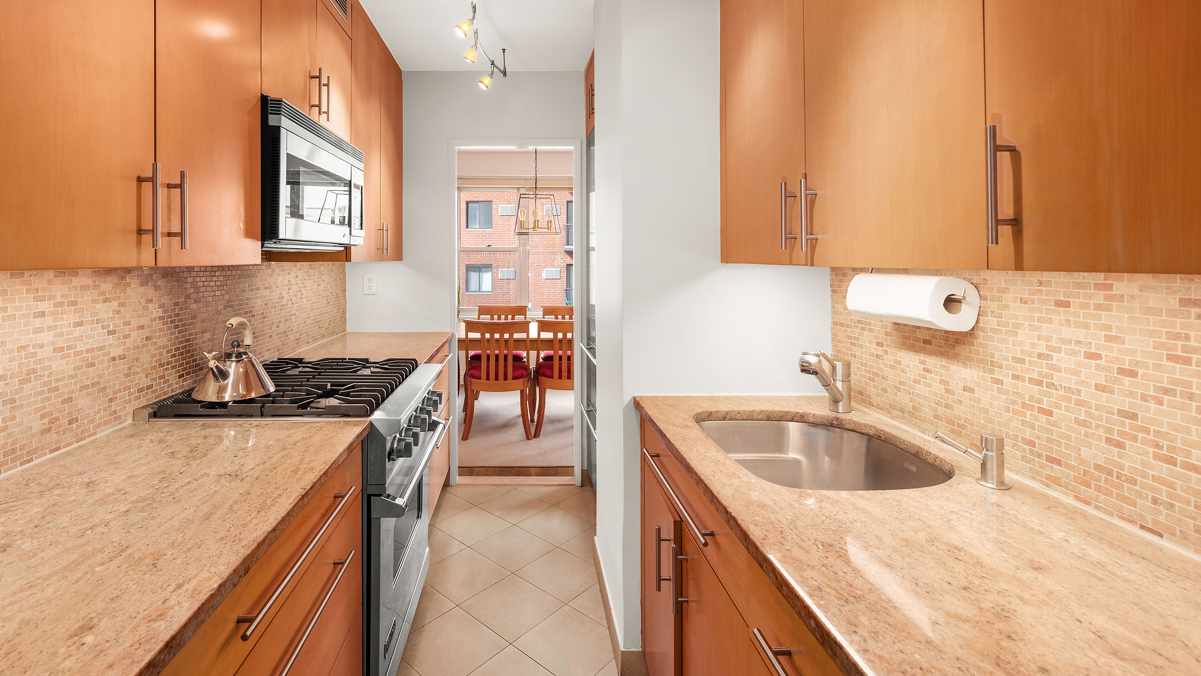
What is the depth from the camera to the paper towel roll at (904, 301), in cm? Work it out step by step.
Edge pixels: (848, 288), (979, 308)
Real size across the view ≈ 30.3 cm
Apparent size = √((979 - 848)² + (308 - 288)²) = 133 px
Focal length ≈ 520 px
Depth = focal length × real size / apparent size = 520 × 30.3 / 133 = 118.5 cm
